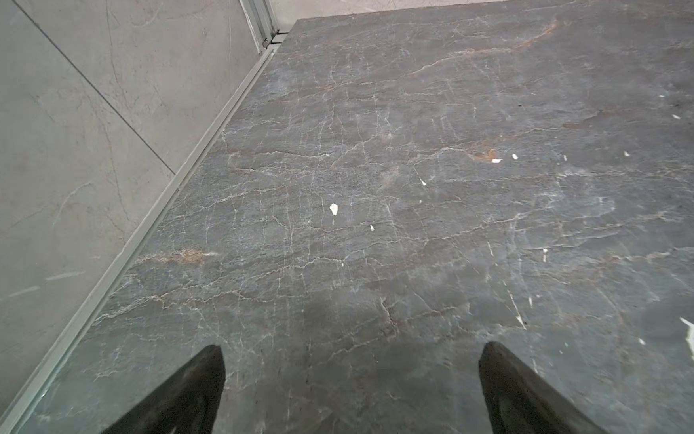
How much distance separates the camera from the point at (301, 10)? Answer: 0.425m.
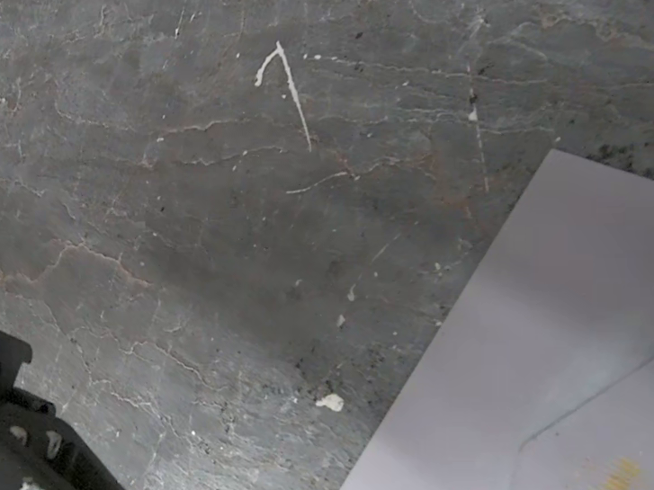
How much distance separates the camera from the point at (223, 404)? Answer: 0.323m.
